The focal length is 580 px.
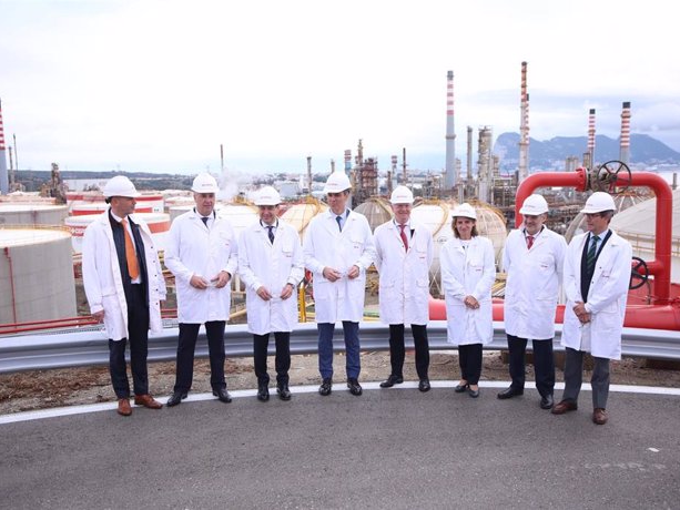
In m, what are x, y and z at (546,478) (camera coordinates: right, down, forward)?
(1.23, 1.34, 3.47)

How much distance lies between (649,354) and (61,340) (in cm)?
490

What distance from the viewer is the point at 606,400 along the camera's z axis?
4397 mm

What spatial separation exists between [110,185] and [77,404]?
177 cm

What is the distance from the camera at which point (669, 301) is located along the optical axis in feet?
21.8

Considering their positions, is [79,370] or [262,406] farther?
[79,370]

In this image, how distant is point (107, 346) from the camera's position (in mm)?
4810

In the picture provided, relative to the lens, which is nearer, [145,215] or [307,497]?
[307,497]

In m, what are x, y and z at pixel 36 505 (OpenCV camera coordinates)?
(-1.67, 1.38, 3.22)

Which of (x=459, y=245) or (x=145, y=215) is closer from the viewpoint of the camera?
(x=459, y=245)

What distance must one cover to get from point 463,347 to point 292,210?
26.4m

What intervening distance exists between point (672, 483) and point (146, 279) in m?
3.97

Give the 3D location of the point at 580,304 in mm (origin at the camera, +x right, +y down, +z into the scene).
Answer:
(1893, 388, 4570)

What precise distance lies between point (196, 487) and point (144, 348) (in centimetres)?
168

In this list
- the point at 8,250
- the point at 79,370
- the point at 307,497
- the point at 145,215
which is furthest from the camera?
the point at 145,215

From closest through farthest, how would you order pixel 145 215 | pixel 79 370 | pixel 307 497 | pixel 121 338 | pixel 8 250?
pixel 307 497
pixel 121 338
pixel 79 370
pixel 8 250
pixel 145 215

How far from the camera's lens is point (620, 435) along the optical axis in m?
4.08

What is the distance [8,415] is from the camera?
4408 millimetres

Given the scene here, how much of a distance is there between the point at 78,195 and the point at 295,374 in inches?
1744

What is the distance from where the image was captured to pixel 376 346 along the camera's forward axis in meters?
5.43

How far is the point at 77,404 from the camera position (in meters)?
4.67

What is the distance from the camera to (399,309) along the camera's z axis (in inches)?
203

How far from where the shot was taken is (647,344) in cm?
505
